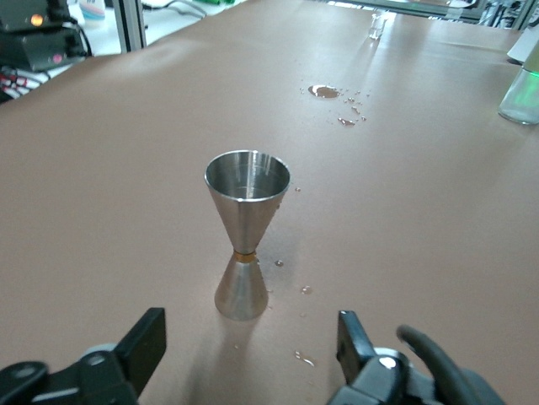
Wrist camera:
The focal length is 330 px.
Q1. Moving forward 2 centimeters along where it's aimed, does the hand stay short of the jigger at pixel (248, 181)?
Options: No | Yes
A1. Yes

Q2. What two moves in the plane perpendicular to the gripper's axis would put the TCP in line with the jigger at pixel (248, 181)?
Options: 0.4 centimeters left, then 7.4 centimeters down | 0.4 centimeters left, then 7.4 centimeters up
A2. 0.4 centimeters left, then 7.4 centimeters up

